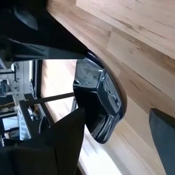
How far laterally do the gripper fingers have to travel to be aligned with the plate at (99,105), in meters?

Left 0.016 meters.

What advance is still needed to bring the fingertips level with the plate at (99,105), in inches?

Approximately 1.5 inches.

